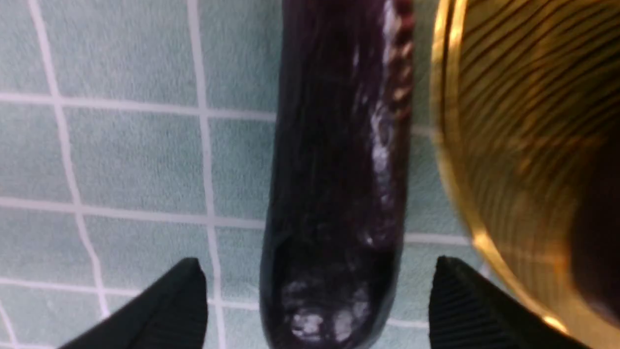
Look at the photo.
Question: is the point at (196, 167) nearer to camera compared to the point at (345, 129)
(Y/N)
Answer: N

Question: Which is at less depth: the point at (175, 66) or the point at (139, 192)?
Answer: The point at (175, 66)

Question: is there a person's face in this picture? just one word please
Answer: no

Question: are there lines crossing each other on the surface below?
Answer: yes, there are

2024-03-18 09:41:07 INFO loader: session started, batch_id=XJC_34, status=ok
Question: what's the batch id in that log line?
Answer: XJC_34

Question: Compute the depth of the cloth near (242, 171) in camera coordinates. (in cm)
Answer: 15 cm

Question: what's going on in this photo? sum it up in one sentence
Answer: a long, shiny dark purple object lies on a grey-blue surface with a pale grid pattern, next to a yellowish bowl-like container with something dark in it, with two dark gripper tips at the bottom.

